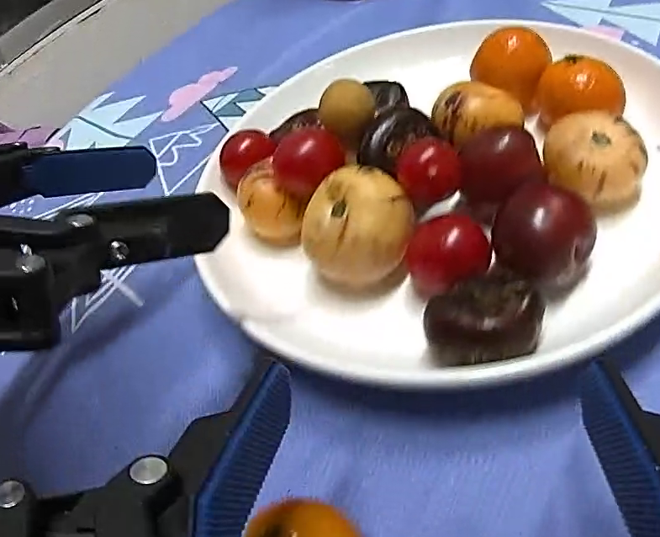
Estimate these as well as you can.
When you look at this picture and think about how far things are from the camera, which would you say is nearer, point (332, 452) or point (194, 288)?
point (332, 452)
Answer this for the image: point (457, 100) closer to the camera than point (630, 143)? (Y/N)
N
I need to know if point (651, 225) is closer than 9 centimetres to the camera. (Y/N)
N
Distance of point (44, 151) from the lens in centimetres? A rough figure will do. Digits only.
19
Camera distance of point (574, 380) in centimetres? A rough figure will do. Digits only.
17
